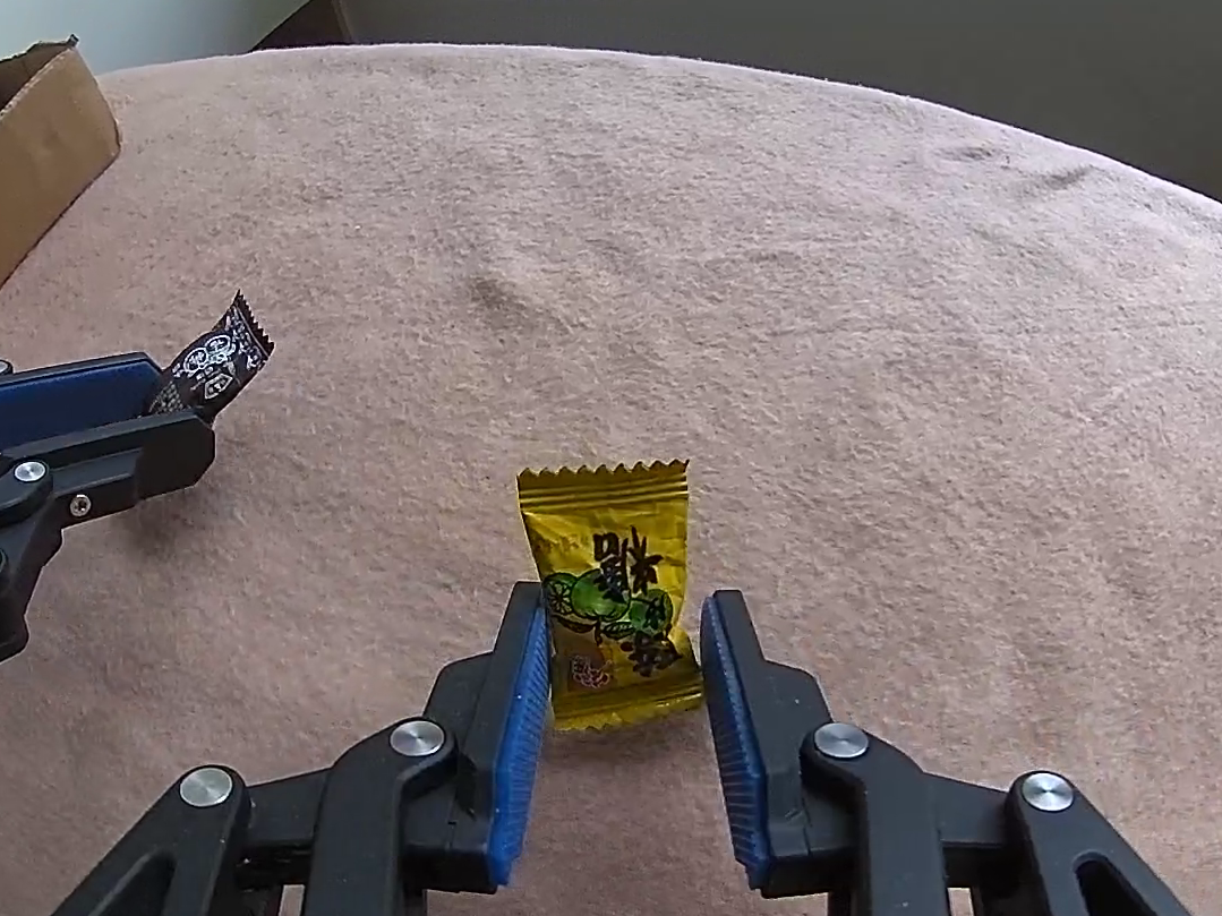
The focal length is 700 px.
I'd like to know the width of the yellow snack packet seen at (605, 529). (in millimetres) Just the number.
23
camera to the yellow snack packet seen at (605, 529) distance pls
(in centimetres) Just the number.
11
